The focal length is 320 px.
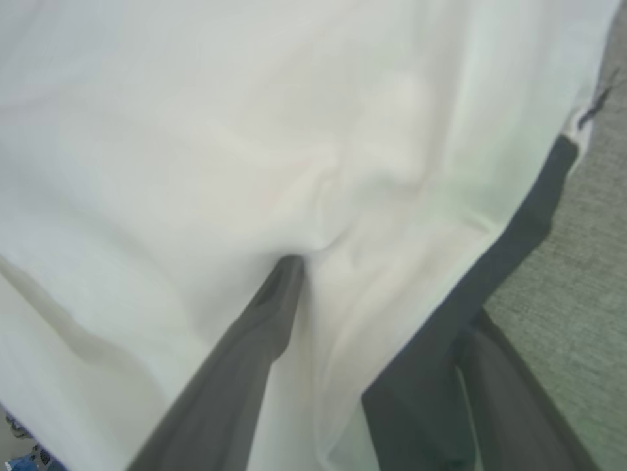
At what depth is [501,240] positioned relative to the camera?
0.080 m

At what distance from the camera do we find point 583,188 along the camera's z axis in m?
0.072

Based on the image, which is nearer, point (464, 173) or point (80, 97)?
point (464, 173)

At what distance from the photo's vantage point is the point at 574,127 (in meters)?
0.073

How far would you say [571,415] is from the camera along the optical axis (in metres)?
0.076

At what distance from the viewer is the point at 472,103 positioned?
82mm

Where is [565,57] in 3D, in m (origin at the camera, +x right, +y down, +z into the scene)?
(0.064, -0.045, 0.073)

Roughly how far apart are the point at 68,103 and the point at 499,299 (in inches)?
6.83

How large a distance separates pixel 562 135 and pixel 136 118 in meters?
0.140

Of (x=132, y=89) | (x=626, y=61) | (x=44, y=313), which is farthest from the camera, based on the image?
(x=44, y=313)

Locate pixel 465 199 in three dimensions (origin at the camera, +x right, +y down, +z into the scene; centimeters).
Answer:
(4.2, -1.0, 8.4)

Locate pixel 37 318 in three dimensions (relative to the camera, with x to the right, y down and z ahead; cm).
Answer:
(-11.9, 3.6, 15.2)

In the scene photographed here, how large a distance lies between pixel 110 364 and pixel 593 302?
16.9 cm

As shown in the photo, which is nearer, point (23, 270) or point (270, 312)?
point (270, 312)

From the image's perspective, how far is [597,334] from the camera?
7.2cm

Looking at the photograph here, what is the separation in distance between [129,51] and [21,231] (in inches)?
3.66

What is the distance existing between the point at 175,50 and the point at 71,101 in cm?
5.2

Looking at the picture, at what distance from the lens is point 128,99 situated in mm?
128

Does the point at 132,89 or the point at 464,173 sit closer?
the point at 464,173

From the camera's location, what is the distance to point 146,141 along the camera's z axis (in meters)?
0.125

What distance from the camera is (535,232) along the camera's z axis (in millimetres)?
77

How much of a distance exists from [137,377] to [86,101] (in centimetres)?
11.0

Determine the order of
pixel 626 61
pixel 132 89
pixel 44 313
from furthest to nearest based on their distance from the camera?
pixel 44 313 → pixel 132 89 → pixel 626 61
